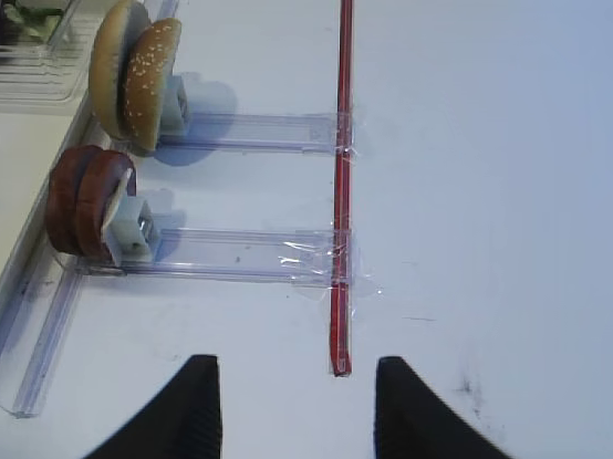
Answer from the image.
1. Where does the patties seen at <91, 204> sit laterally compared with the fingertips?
11.1 cm left
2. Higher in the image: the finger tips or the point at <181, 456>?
the finger tips
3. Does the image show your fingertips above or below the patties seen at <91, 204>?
below
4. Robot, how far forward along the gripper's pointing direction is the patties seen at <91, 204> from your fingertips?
~18.5 cm
